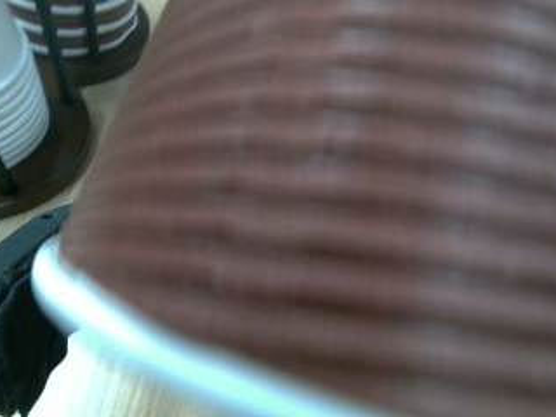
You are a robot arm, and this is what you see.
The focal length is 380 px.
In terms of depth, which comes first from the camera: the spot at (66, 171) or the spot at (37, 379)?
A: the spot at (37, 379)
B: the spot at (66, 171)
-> A
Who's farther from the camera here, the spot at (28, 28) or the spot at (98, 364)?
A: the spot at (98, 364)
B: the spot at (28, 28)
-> B
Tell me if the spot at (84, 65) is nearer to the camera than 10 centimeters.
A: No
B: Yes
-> A
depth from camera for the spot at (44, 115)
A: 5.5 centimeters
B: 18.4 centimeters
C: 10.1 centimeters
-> B
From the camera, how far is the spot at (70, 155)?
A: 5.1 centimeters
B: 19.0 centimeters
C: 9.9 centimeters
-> B
